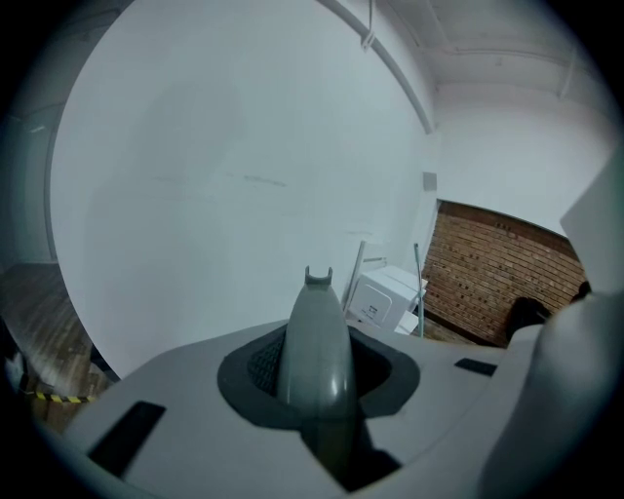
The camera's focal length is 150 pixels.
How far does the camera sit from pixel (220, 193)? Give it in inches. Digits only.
14.2
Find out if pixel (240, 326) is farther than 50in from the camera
No
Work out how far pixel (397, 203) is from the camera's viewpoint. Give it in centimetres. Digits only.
101.2
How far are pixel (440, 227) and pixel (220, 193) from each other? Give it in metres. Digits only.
2.072
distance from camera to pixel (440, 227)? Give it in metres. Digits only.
1.431
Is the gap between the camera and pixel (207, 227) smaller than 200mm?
No
